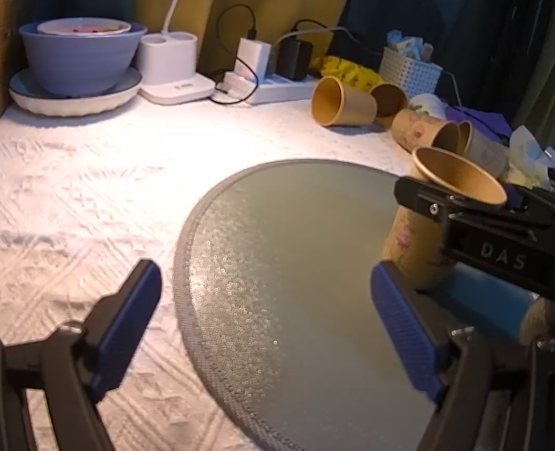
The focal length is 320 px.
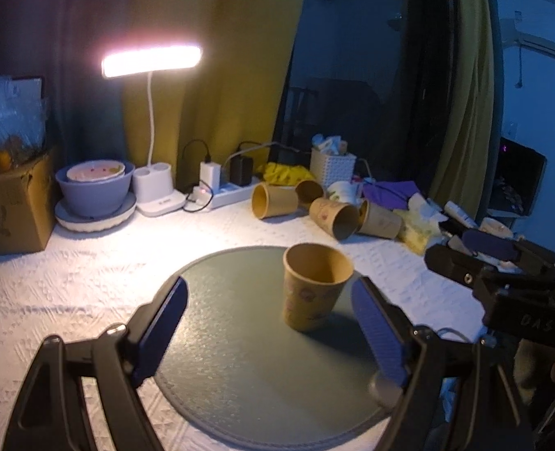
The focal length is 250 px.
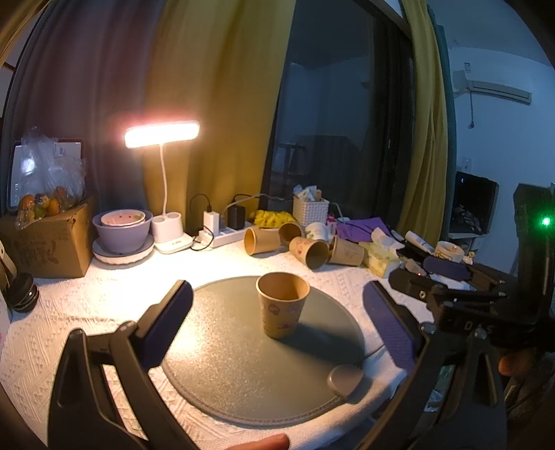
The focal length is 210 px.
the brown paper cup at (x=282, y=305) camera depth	246 mm
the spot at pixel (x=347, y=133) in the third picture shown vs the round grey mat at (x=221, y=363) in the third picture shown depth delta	837 mm
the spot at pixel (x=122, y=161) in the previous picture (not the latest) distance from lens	430 mm
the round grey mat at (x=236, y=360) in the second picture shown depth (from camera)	219 mm
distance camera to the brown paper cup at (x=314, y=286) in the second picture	222 mm
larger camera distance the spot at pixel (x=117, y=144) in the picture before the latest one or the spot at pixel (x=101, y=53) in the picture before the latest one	The spot at pixel (x=117, y=144) in the picture before the latest one
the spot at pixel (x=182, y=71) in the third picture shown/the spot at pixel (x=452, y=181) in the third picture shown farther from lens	The spot at pixel (x=452, y=181) in the third picture shown
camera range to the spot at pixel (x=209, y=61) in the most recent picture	418 mm
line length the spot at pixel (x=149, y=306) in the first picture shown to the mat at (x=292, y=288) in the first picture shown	106 mm
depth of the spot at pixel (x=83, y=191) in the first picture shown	204 mm
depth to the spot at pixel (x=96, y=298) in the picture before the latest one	239 mm
